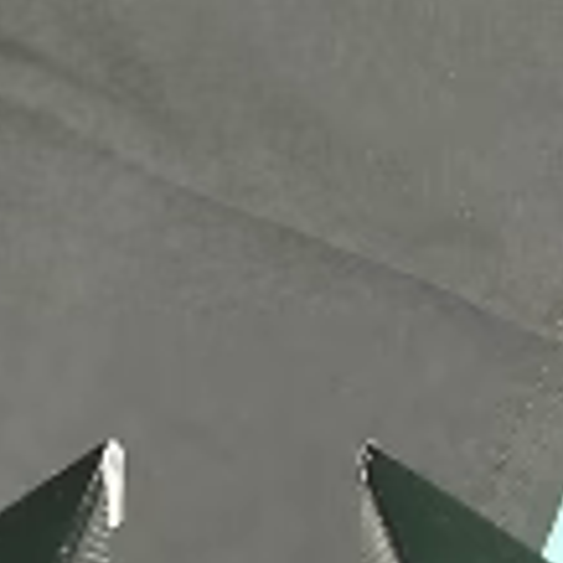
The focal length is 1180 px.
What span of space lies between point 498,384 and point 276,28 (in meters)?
0.12

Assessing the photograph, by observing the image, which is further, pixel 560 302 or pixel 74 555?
pixel 560 302

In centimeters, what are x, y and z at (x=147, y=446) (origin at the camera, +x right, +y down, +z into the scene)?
(-4.3, 5.3, 37.4)

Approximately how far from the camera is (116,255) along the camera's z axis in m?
0.37

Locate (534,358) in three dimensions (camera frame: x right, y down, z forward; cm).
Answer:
(7.4, 2.3, 35.8)

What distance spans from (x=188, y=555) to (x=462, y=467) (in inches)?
3.58

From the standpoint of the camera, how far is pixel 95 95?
0.36m

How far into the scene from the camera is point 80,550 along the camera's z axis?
5.67 inches

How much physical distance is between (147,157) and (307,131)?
0.05m

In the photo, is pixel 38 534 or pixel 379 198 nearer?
pixel 38 534

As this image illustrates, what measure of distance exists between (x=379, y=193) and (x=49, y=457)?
0.442 feet

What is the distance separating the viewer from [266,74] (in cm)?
35.5

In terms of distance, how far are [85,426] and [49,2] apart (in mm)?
133

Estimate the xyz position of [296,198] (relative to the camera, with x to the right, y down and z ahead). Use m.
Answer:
(0.005, -0.025, 0.359)

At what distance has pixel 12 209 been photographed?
0.37 meters

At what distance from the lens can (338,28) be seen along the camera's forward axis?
35.2cm

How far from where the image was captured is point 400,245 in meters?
0.36

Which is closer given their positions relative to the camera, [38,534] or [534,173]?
[38,534]

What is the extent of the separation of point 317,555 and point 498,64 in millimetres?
159

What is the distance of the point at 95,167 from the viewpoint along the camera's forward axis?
14.32 inches

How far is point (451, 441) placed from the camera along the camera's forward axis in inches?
14.33
